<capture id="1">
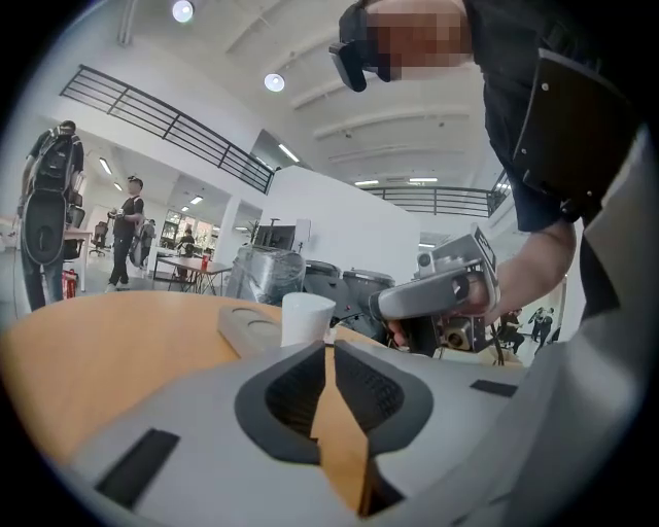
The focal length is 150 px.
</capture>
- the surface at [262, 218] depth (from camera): 533 centimeters
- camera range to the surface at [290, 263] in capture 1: 180 centimeters
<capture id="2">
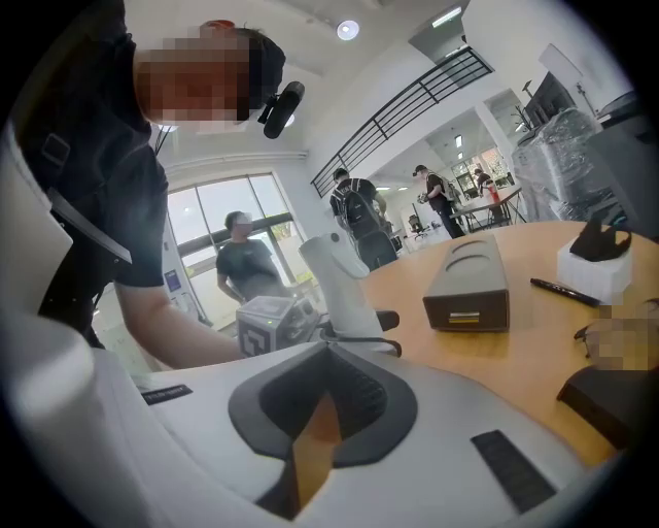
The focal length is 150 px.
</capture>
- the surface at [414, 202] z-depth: 818 centimeters
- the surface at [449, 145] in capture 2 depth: 432 centimeters
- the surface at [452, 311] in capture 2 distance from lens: 24 centimeters
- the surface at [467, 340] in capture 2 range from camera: 21 centimeters
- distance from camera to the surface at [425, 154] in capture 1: 607 centimeters
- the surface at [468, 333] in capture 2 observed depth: 23 centimeters
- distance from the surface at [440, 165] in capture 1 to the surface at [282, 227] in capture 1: 836 centimeters
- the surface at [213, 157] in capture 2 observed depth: 406 centimeters
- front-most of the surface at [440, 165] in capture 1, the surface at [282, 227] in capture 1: The surface at [282, 227] in capture 1
